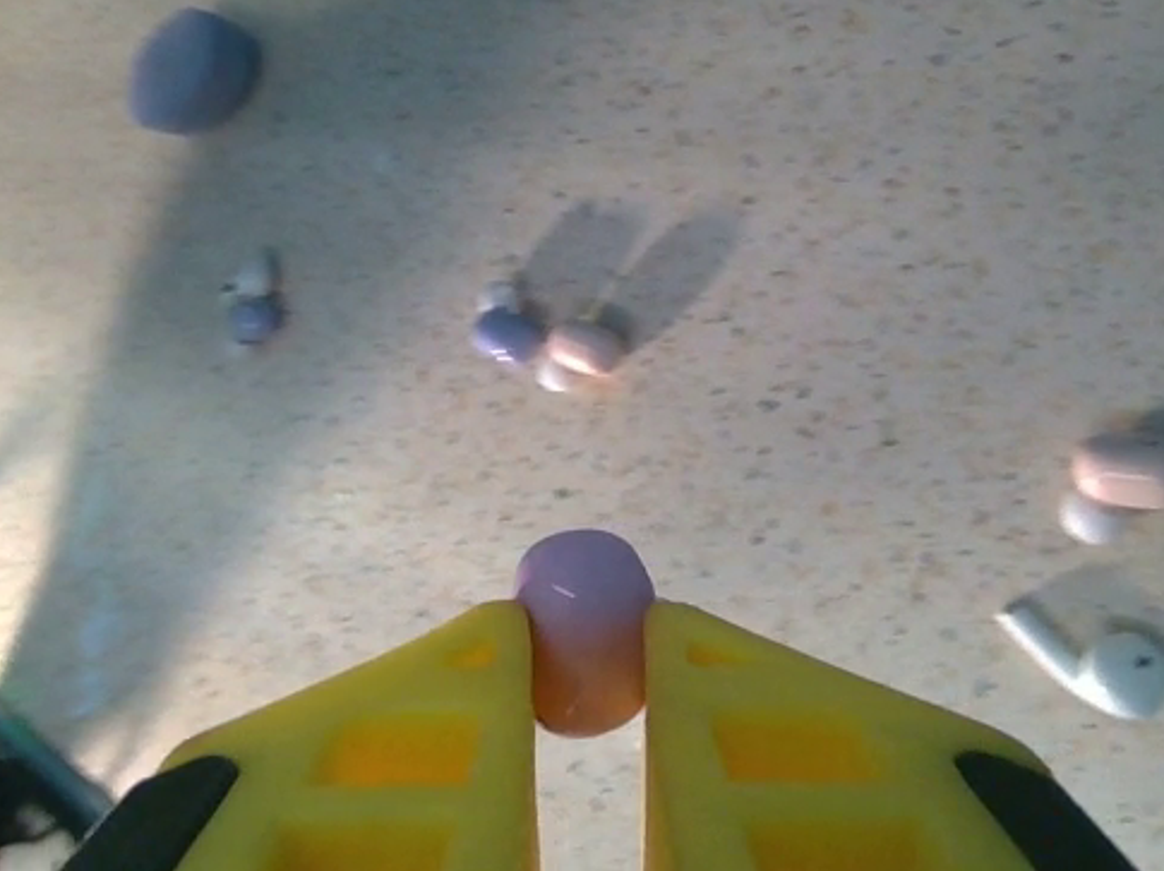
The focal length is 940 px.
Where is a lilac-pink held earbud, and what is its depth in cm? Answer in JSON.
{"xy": [582, 598], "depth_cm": 9.3}
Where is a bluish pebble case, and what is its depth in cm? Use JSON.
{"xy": [190, 70], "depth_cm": 36.7}
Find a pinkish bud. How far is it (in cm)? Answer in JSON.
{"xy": [1122, 466], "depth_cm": 18.9}
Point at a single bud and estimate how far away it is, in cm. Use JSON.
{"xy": [250, 305], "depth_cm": 35.5}
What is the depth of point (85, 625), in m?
0.423
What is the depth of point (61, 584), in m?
0.437
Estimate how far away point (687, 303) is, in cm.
26.0
